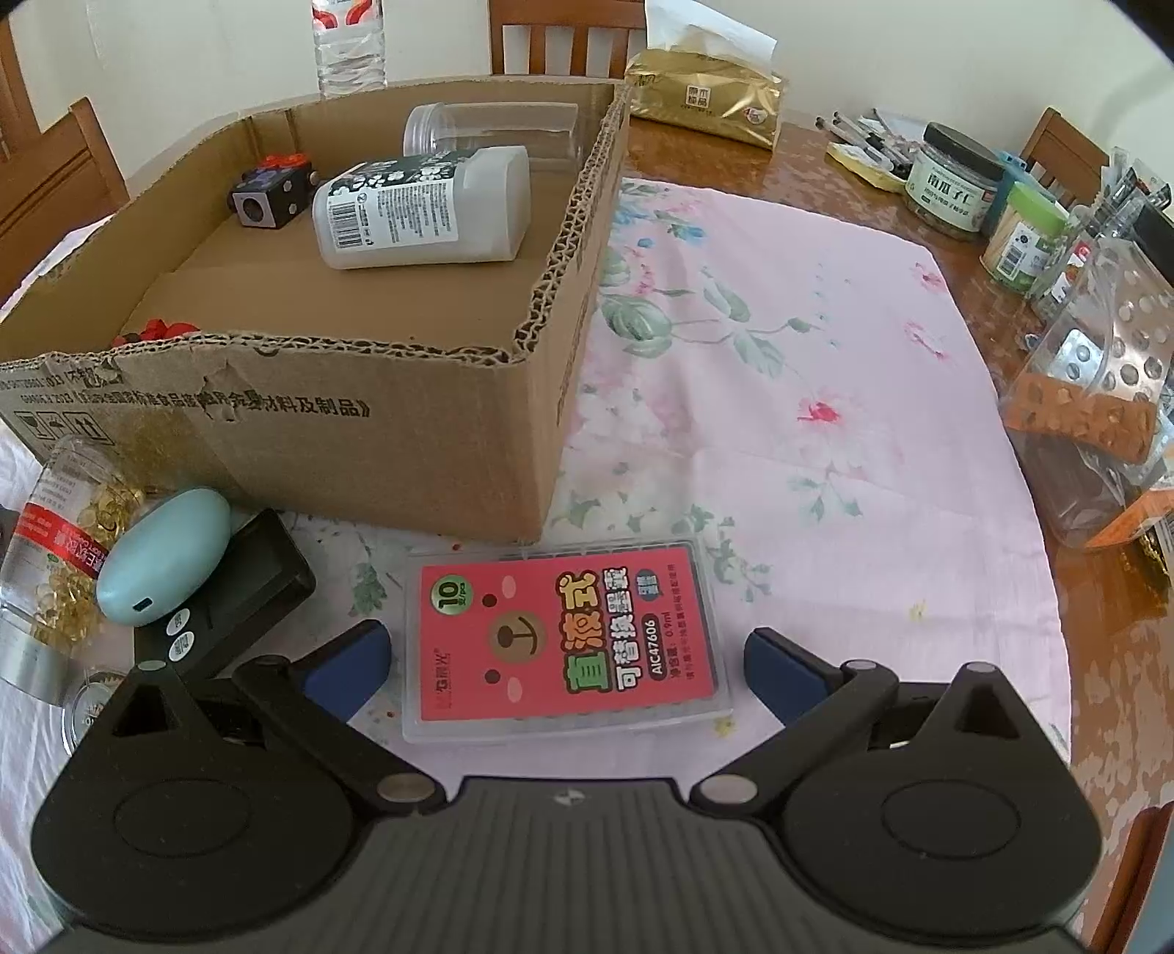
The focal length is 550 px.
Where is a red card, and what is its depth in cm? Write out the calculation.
Position in the image: (569, 634)
Edge pixels: (419, 646), (705, 622)
Size in the image = √((705 − 419)² + (646 − 622)²) = 287 px
Physical size ≈ 7.8 cm
Depth = focal length × physical size ÷ size in the image = 550 × 7.8 ÷ 287 = 14.9 cm
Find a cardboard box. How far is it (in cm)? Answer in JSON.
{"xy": [413, 398], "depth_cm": 10.7}
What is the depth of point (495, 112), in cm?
22.7
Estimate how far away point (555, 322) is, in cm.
11.5
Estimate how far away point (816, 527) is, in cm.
17.2
